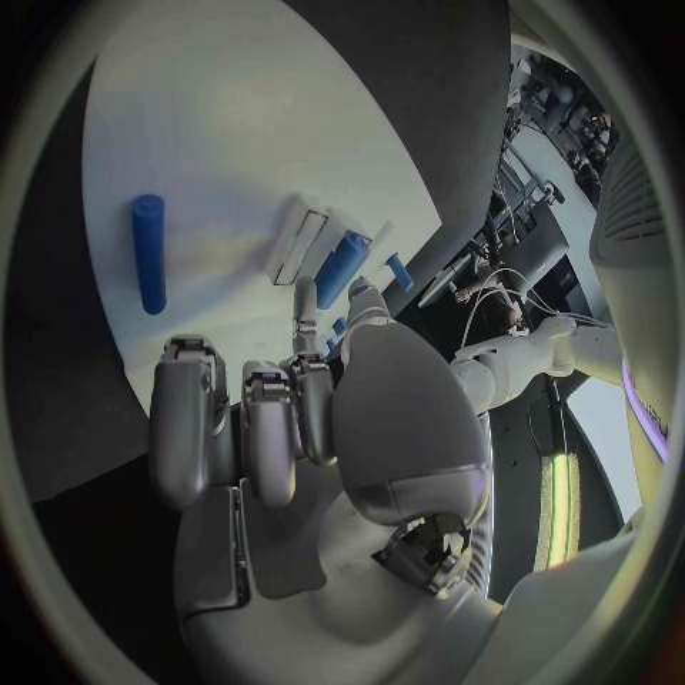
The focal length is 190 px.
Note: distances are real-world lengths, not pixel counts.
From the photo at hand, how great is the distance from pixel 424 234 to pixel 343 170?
0.698ft

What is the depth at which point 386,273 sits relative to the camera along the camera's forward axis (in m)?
0.28

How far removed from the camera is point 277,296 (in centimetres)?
16.7

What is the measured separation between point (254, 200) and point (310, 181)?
0.03 metres

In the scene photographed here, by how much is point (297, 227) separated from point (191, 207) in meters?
0.06

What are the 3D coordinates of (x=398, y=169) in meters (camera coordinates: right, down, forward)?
(0.050, -0.111, 0.127)

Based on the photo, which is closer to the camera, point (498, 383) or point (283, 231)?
point (283, 231)

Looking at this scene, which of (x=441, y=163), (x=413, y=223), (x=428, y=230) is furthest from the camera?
(x=428, y=230)

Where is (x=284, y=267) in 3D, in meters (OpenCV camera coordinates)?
(-0.036, -0.041, 0.126)

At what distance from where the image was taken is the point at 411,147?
11.5 cm

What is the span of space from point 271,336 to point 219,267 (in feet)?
0.39

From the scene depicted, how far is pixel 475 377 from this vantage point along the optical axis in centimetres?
27.8

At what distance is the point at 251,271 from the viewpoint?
0.12 metres

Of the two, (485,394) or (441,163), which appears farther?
(485,394)

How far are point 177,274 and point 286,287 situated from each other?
94 mm

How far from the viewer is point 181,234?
71mm

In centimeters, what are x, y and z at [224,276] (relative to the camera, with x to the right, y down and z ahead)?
(-7.4, -3.5, 11.1)

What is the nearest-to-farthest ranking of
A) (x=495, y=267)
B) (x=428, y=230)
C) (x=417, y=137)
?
(x=417, y=137) < (x=428, y=230) < (x=495, y=267)

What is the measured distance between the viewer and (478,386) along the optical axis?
0.27m

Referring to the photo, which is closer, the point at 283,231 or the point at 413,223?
the point at 283,231

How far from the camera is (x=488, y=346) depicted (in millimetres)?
314

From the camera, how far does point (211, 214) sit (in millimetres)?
76

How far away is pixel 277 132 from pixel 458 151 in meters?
0.20
